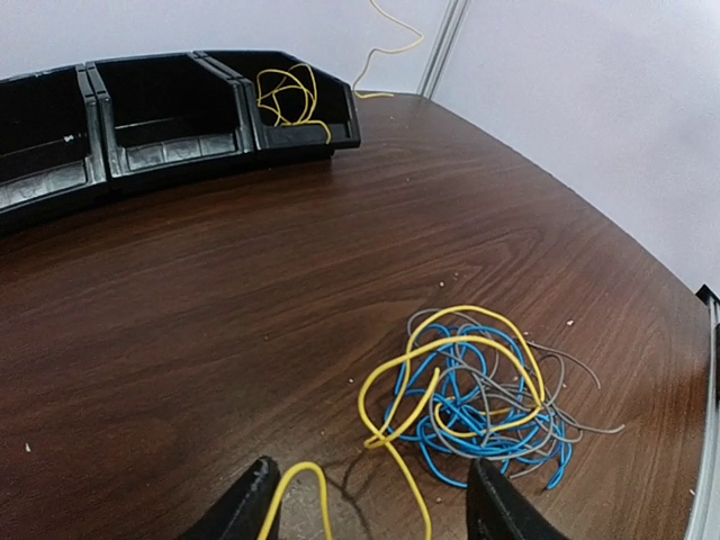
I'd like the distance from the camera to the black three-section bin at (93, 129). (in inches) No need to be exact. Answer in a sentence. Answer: Measured from the camera, the black three-section bin at (93, 129) is 8 in away.
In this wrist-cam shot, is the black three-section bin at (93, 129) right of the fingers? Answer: No
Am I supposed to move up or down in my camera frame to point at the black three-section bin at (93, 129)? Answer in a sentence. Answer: To be aimed dead at the black three-section bin at (93, 129), I should move in my camera view up.
